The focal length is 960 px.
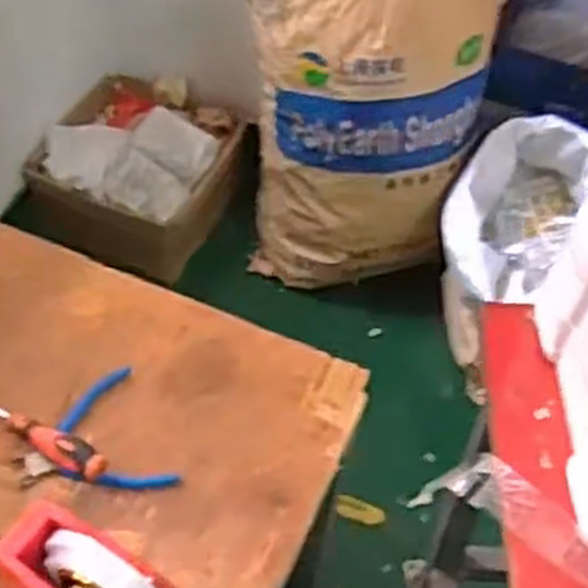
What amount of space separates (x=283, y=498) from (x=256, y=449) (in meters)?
0.055

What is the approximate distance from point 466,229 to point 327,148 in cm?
26.2

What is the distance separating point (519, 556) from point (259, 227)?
110.4 cm

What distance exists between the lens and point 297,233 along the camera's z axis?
1.730m

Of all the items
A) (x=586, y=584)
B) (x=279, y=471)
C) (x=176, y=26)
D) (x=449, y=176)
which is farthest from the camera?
(x=176, y=26)

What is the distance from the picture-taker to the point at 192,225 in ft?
5.774

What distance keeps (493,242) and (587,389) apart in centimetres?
77.8

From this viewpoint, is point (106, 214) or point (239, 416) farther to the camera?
point (106, 214)

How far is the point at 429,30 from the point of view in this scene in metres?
1.425

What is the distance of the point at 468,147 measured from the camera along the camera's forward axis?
65.54 inches

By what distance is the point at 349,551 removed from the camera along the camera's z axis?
1.513 metres

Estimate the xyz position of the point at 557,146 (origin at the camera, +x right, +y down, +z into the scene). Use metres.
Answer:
(0.432, -0.242, 1.586)

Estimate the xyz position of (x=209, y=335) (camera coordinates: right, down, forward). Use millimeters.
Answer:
(-87, 42, 976)

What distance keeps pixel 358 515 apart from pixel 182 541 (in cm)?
76.6

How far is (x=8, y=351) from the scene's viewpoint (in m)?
0.957

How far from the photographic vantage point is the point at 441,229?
1602 millimetres

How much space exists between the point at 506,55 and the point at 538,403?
1323 mm

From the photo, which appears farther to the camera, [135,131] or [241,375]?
[135,131]

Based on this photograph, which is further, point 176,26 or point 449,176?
point 176,26

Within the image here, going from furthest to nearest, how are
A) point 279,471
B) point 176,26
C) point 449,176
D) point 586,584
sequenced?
point 176,26 → point 449,176 → point 279,471 → point 586,584

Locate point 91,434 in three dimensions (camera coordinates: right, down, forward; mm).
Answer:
(-188, 131, 890)

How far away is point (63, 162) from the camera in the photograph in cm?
172.4

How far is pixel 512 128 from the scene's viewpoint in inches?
63.11
